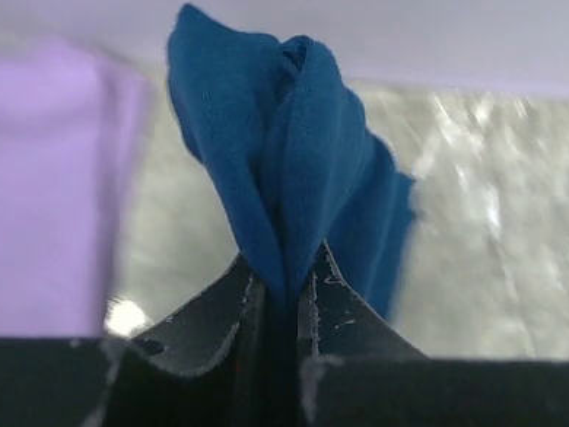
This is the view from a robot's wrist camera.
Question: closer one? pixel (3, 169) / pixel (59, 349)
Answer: Pixel (59, 349)

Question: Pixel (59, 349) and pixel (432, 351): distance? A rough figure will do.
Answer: 30 cm

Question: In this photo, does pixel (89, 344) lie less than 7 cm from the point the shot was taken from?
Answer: Yes

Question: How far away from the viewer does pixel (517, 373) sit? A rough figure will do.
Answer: 3 cm

